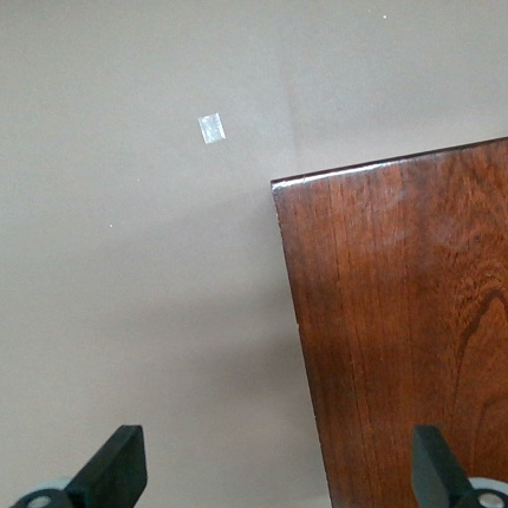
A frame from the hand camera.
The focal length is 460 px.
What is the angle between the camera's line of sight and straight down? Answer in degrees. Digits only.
8
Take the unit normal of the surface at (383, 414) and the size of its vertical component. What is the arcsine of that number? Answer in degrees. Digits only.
89
